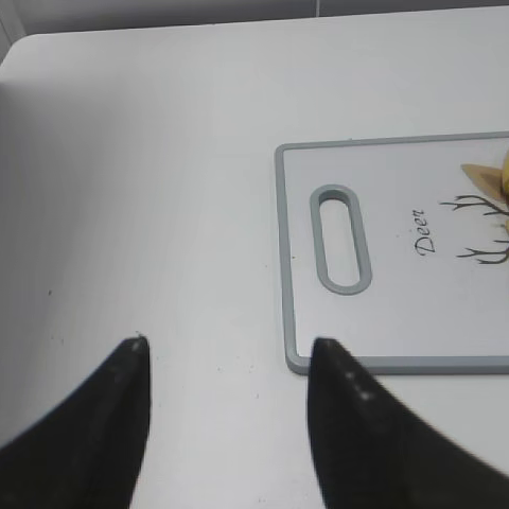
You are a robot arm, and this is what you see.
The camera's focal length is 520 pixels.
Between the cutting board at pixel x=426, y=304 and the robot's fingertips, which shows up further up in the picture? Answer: the cutting board at pixel x=426, y=304
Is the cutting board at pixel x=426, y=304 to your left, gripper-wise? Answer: nope
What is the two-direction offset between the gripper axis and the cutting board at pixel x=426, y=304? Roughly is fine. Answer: 6 inches right and 4 inches down
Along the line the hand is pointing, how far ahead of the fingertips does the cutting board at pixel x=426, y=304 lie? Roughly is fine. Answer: 9 inches
